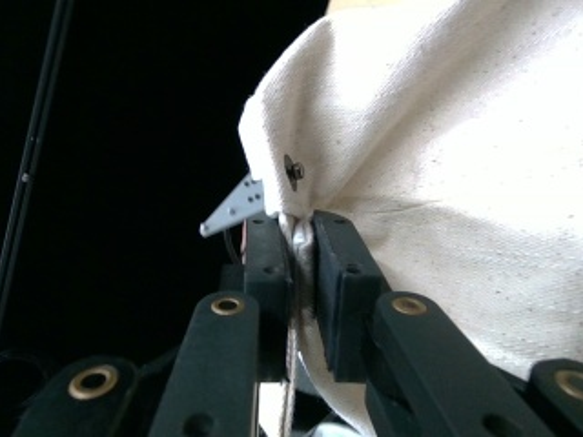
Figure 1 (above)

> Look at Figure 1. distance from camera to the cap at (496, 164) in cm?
Around 17.5 centimeters.
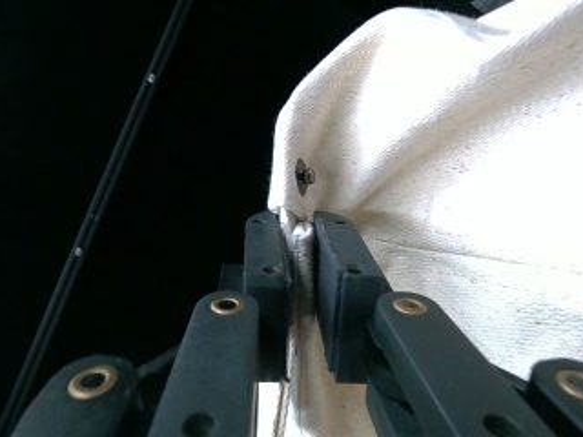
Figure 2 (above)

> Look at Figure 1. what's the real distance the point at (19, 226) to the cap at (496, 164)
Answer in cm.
That's roughly 115.8 centimeters.
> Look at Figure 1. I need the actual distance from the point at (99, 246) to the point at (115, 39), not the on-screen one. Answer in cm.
I get 57.5 centimeters.
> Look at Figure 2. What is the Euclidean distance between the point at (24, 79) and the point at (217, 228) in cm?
Best guess: 63.6 centimeters.
